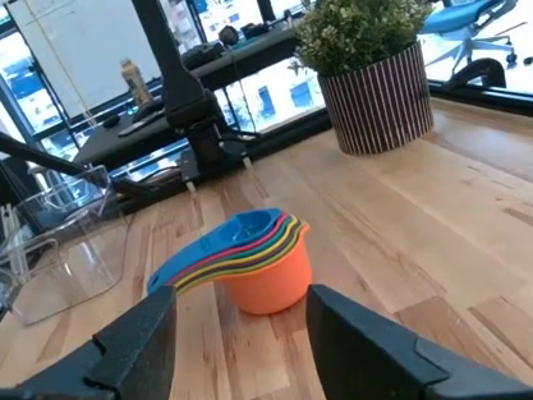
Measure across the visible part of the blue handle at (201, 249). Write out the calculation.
Real size ≈ 12.9 cm
Edge pixels: (152, 274), (280, 210)
Size in the image = √((280 − 152)² + (274 − 210)²) = 143 px
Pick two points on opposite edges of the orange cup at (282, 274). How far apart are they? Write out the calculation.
Real size ≈ 7.3 cm
Edge pixels: (237, 304), (308, 258)
Size in the image = √((308 − 237)² + (304 − 258)²) = 85 px
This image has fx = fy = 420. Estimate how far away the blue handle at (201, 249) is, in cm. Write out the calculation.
Distance from the camera = focal length × real size / size in the image = 420 × 12.9 / 143 = 37.9 cm
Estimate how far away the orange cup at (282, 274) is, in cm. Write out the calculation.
Distance from the camera = focal length × real size / size in the image = 420 × 7.3 / 85 = 36.1 cm
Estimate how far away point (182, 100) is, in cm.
68.5
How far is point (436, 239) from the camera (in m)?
0.363
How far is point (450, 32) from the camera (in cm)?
304.9
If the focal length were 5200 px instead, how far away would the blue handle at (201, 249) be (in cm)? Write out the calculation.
Distance from the camera = focal length × real size / size in the image = 5200 × 12.9 / 143 = 469.1 cm
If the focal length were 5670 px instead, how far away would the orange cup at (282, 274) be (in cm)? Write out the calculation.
Distance from the camera = focal length × real size / size in the image = 5670 × 7.3 / 85 = 487.0 cm
